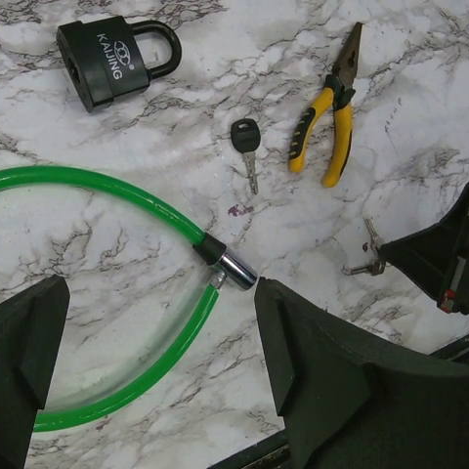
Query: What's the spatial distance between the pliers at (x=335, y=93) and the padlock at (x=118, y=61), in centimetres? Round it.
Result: Somewhere around 20 centimetres.
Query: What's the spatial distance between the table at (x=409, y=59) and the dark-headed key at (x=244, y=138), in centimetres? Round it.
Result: Somewhere around 22 centimetres.
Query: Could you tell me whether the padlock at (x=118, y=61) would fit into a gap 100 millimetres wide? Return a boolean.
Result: true
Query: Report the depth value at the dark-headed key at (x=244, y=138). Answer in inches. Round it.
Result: 13 inches.
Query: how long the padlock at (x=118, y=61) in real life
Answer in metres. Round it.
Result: It's 0.09 metres long.
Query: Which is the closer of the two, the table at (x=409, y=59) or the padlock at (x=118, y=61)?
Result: the padlock
